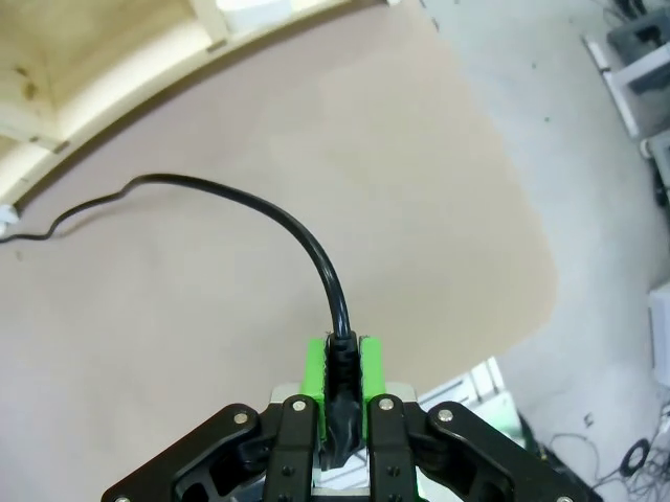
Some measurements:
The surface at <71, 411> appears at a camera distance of 37.9 centimetres.
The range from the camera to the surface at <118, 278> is 37.6 centimetres.
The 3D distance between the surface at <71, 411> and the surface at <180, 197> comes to 31.5 centimetres.
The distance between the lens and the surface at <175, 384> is 38.2 centimetres.
